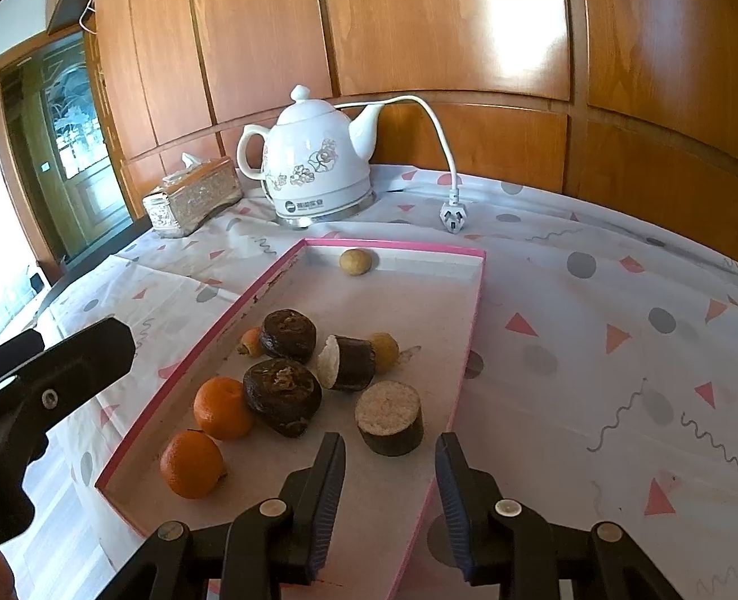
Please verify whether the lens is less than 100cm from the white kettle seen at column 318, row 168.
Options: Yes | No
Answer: Yes
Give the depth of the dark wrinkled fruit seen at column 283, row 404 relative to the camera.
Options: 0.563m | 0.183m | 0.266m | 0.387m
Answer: 0.183m
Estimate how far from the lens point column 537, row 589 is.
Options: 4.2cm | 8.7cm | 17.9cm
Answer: 4.2cm
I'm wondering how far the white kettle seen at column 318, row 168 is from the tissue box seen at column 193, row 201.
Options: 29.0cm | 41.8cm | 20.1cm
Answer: 29.0cm
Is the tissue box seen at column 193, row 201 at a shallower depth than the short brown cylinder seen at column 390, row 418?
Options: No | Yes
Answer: No
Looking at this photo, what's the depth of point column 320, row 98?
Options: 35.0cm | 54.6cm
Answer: 54.6cm
